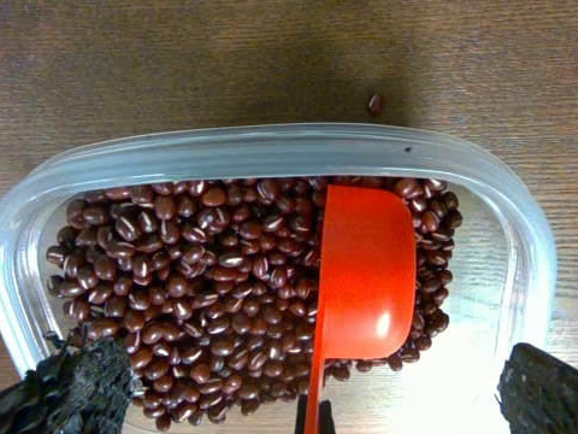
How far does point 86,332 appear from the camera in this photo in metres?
0.13

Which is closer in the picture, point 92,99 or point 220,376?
point 220,376

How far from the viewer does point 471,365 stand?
205 millimetres

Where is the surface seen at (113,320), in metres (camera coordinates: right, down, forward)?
(-0.056, 0.033, 0.130)

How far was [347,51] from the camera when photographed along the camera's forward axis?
6.00 inches

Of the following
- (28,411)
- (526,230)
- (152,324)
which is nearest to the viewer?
(28,411)

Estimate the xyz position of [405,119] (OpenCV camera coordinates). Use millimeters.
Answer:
(49, -41, 160)

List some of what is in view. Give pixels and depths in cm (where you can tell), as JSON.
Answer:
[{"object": "orange-red scoop", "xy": [360, 265], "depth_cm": 11.2}, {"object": "clear plastic container", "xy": [518, 206]}]

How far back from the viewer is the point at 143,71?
16.4 centimetres

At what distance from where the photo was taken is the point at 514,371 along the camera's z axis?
0.283 ft

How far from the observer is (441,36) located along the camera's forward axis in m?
0.15

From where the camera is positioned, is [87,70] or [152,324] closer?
[152,324]

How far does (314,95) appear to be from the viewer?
160 mm

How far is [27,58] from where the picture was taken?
167 millimetres

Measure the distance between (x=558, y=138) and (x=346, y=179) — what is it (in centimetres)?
10.3

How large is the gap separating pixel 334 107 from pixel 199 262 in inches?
3.28

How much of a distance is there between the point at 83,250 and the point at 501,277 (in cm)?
17.8

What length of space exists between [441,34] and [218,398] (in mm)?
162
